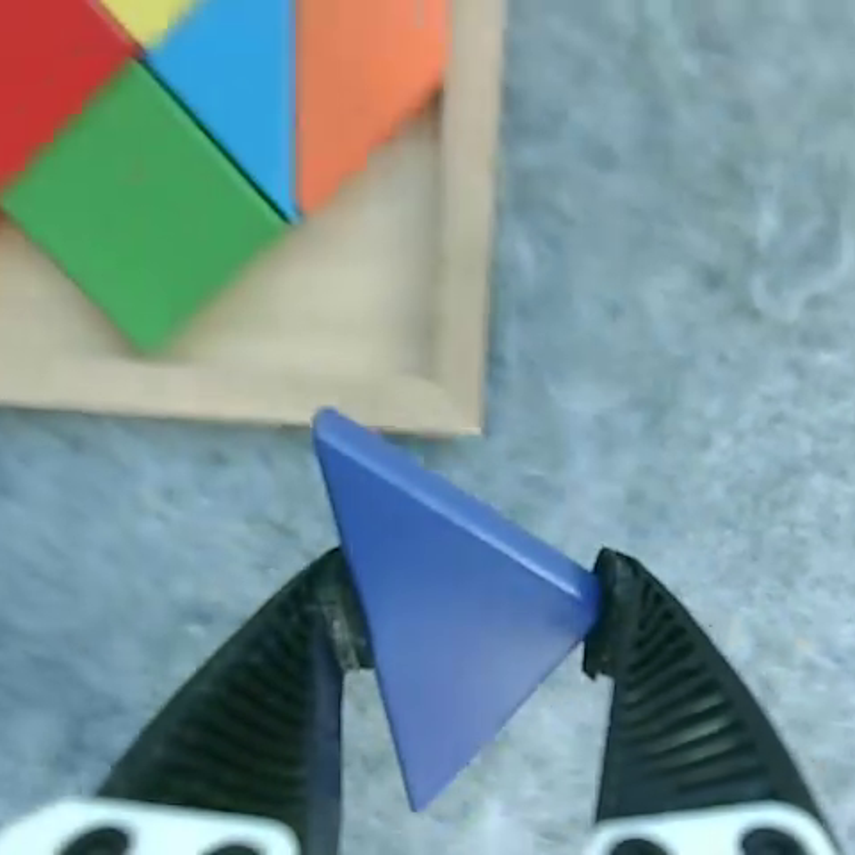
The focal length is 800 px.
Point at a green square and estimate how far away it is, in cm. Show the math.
Pixel: (134, 200)
Edge pixels: (73, 278), (211, 142)
Span in pixels = sqrt((211 - 73)**2 + (278 - 142)**2) = 194 px
True span ~ 3.4 cm
Depth = focal length * true span / span in pixels = 800 * 3.4 / 194 = 14.0 cm
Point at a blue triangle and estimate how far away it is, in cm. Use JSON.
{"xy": [474, 606], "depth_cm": 11.2}
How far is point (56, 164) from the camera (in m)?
0.14
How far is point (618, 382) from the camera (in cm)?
15.7
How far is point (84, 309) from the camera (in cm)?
14.8
